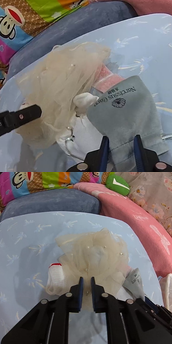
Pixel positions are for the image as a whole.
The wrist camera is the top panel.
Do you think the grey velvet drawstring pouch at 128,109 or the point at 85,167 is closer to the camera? the point at 85,167
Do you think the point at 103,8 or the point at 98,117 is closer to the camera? the point at 98,117
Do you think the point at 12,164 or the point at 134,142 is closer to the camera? the point at 134,142
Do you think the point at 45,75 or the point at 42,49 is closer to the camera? the point at 45,75
